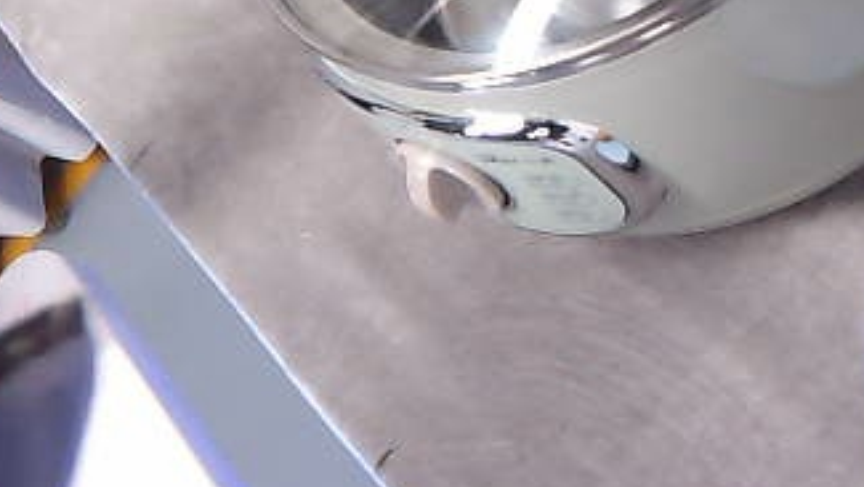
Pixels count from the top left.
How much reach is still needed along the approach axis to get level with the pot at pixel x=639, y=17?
approximately 18 centimetres
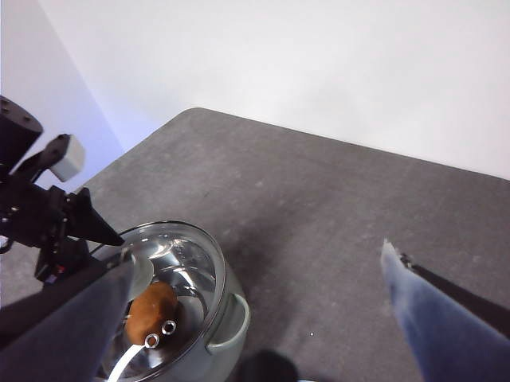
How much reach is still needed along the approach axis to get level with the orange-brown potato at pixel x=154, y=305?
approximately 28 centimetres
